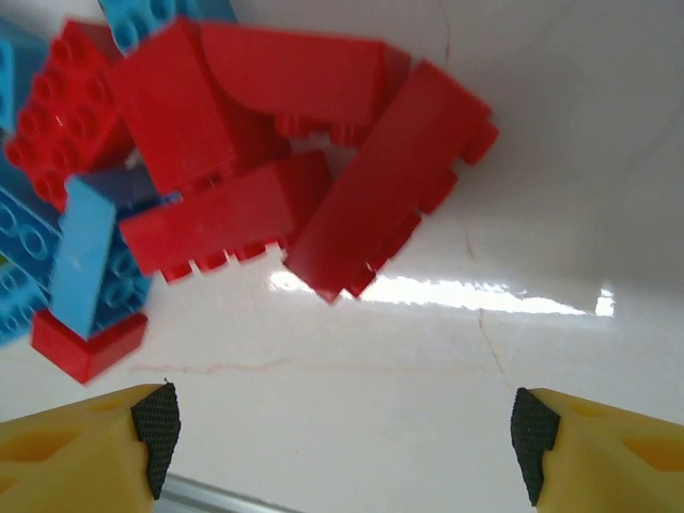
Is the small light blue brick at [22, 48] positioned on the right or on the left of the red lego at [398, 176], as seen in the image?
Left.
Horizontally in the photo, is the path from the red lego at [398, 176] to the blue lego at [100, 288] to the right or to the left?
Left.
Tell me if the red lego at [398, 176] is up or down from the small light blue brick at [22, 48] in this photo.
Down.
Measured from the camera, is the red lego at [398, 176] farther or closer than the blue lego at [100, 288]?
Closer.
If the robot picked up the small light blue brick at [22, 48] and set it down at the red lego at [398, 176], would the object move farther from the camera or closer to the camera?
Closer.
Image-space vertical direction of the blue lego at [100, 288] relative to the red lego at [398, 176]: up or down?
Down.
